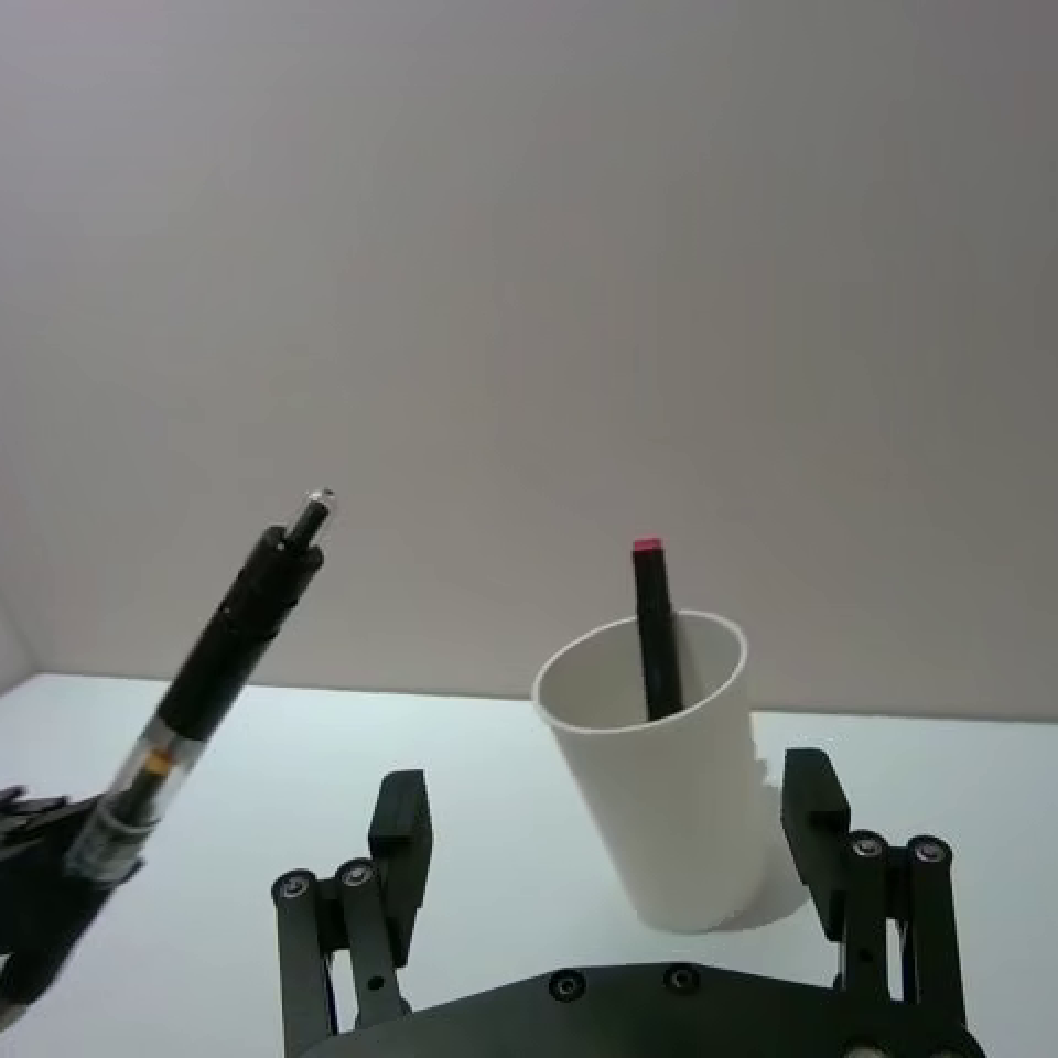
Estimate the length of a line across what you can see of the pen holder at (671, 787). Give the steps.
Physical size ≈ 12.4 cm
Edge pixels: (616, 621), (750, 899)
Size in the image = √((750 − 616)² + (899 − 621)²) = 309 px
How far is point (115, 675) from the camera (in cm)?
80.8
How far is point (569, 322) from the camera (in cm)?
43.7
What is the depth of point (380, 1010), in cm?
11.9
